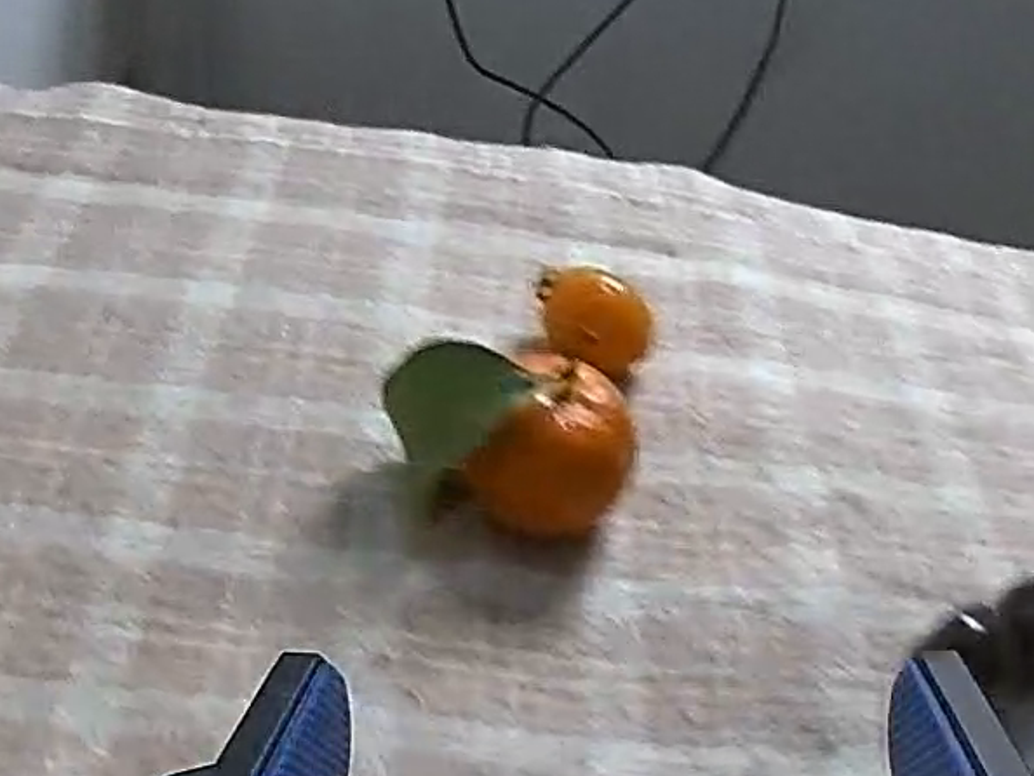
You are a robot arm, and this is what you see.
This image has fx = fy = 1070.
### What displacement of the tangerine at (x=549, y=474), in camera-frame left/right, up/down and forward/back, would make it coincide with the green leaf at (x=443, y=395)? (in cm)
2.1 cm to the left, 1.5 cm up, 0.4 cm back

### Would the green leaf be too wide for fingers opened to 3.8 cm?
No

### Is the tangerine less than 5.9 cm wide?
Yes

